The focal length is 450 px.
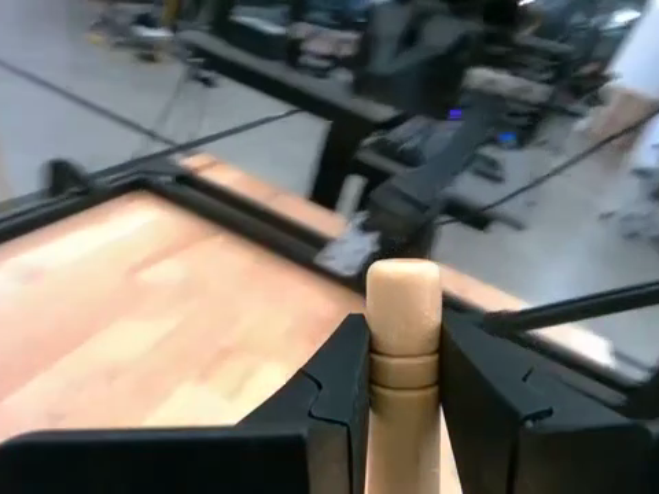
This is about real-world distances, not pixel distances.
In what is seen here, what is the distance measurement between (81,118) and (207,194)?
258.8 cm

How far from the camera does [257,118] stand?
359.7 centimetres

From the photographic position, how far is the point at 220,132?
124.85 inches

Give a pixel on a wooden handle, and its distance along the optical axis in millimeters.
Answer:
[402, 360], 95 millimeters

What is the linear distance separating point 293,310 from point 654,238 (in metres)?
4.76

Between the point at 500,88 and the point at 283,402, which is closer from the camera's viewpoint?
the point at 283,402

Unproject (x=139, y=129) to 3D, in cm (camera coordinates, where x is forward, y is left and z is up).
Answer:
(289.8, 120.8, 74.9)

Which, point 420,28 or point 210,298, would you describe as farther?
point 210,298

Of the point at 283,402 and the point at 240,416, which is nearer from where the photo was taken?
the point at 283,402

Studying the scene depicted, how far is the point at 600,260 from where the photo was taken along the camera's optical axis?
3.30m

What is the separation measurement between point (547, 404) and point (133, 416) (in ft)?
1.23

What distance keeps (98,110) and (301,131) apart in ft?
4.83

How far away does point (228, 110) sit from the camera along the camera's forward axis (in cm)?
354.0

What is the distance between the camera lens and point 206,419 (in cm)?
37.9

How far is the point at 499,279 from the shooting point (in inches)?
101.74

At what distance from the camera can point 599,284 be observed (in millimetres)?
2913

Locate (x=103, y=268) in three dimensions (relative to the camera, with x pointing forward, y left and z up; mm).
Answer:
(494, 244, -23)

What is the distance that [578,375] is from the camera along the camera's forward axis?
22.02 inches
